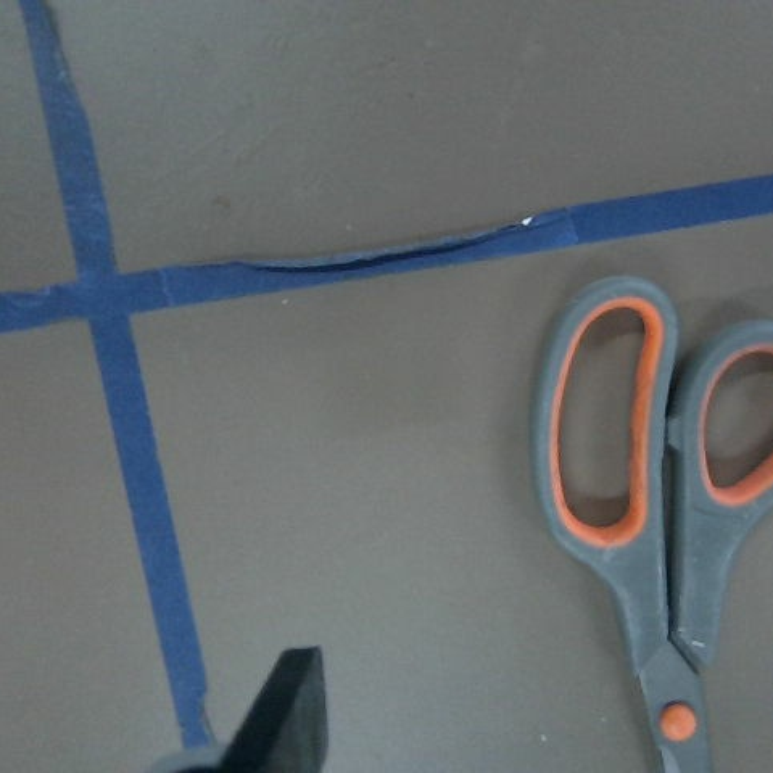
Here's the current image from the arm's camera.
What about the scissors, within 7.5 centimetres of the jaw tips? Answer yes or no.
yes

